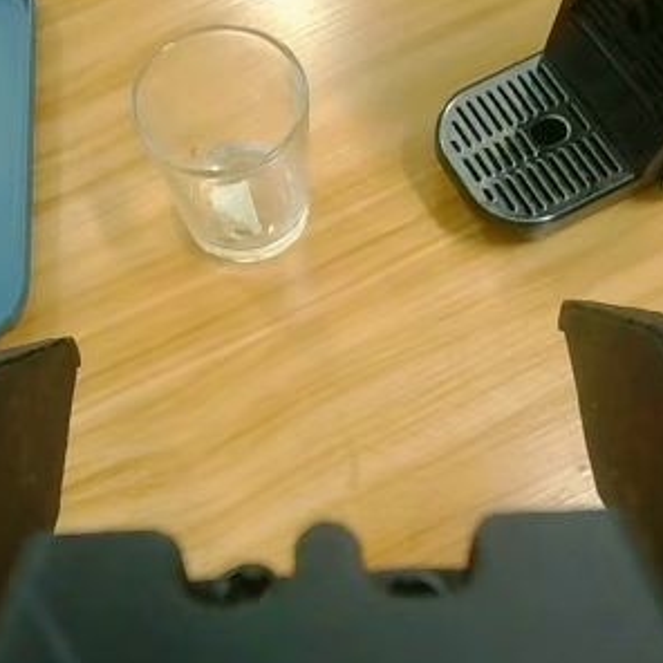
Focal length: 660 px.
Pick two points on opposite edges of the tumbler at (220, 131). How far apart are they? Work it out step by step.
Physical size ~ 10.1 cm
Endpoints: (219, 25), (223, 258)
Size in the image = sqrt((223 - 219)**2 + (258 - 25)**2) = 233 px
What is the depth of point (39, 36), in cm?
38.3
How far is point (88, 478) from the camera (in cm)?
31.1
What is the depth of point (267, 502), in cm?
30.5
